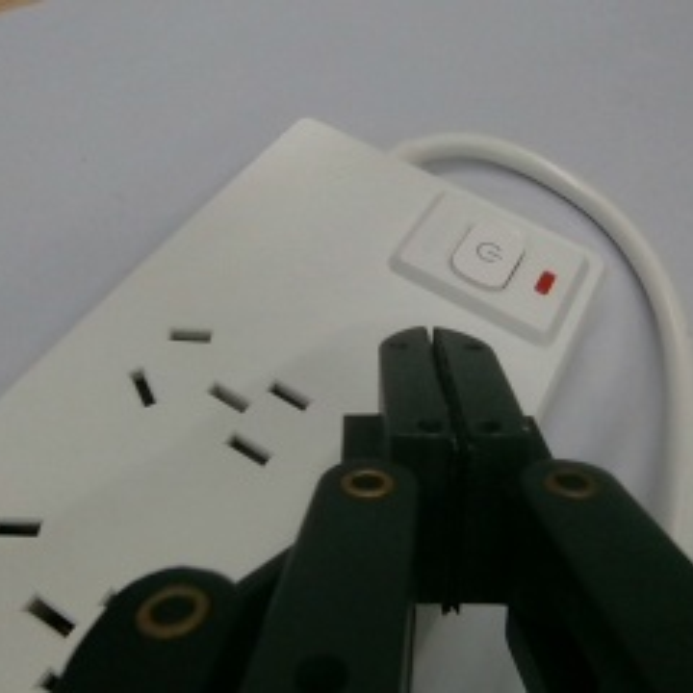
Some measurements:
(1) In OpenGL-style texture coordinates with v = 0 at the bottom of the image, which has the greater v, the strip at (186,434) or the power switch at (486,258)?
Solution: the power switch
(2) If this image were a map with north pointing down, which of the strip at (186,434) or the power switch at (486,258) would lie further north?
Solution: the strip
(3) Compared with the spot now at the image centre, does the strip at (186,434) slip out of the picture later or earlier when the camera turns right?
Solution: earlier
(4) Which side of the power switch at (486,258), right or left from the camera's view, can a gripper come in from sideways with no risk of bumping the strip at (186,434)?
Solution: right
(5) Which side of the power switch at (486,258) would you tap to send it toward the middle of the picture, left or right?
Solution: right
